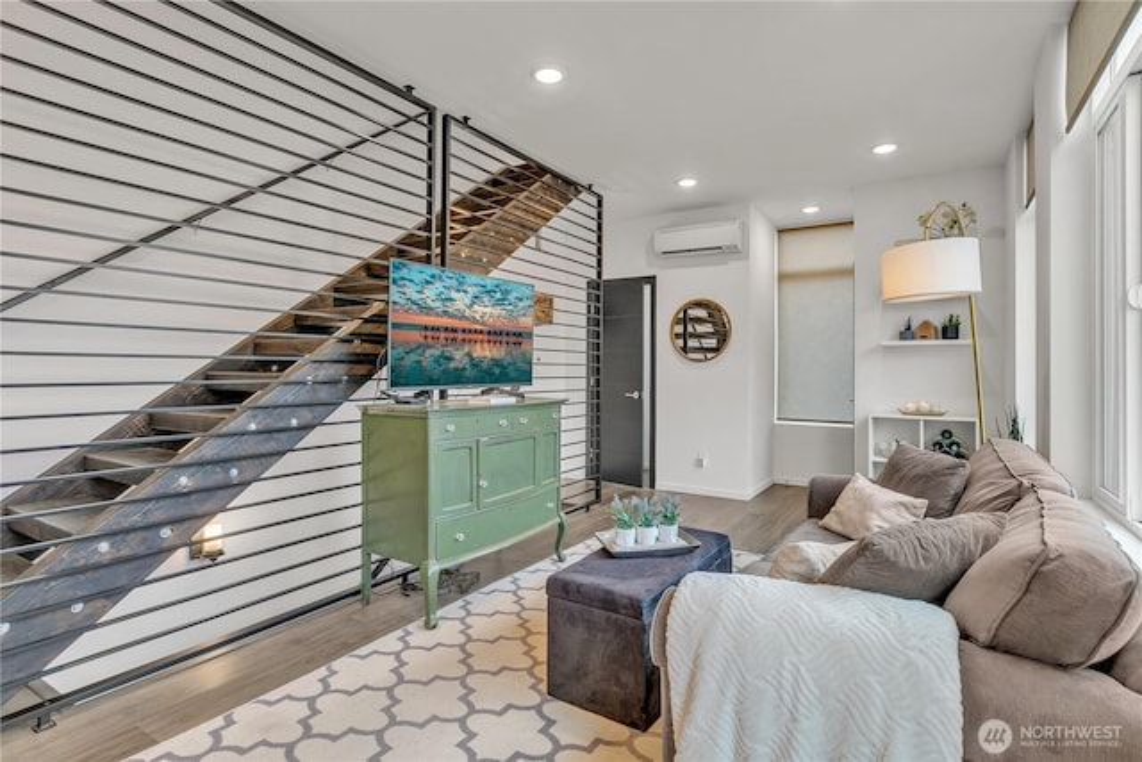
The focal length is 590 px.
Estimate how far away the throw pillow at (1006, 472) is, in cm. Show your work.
Edges: (959, 499), (1072, 494)
Real size ~ 39.7 cm
Size in pixels = sqrt((1072 - 959)**2 + (499 - 494)**2) = 113 px
Distance from the camera = focal length * real size / size in pixels = 590 * 39.7 / 113 = 207.3 cm
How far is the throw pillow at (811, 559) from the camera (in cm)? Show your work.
Edges: (768, 575), (855, 543)
Real size ~ 25.7 cm
Size in pixels = sqrt((855 - 768)**2 + (575 - 543)**2) = 93 px
Distance from the camera = focal length * real size / size in pixels = 590 * 25.7 / 93 = 163.0 cm
